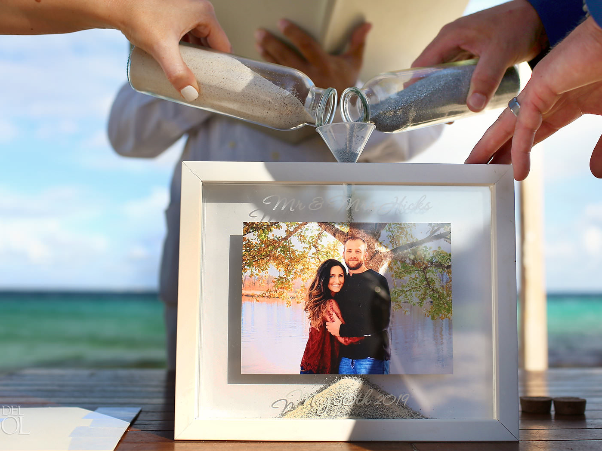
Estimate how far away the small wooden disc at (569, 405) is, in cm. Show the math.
Endpoints: (553, 404), (586, 404)
True size ≈ 4.8 cm
Apparent size = 586 - 553 = 33 px
Focal length ≈ 500 px
Distance = focal length * true size / apparent size = 500 * 4.8 / 33 = 72.7 cm
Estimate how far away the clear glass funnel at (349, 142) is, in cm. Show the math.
Endpoints: (316, 128), (375, 128)
True size ≈ 7.5 cm
Apparent size = 375 - 316 = 59 px
Distance = focal length * true size / apparent size = 500 * 7.5 / 59 = 63.6 cm
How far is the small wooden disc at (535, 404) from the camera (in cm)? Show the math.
Endpoints: (520, 404), (551, 405)
True size ≈ 4.6 cm
Apparent size = sqrt((551 - 520)^2 + (405 - 404)^2) = 31 px
Distance = focal length * true size / apparent size = 500 * 4.6 / 31 = 74.2 cm
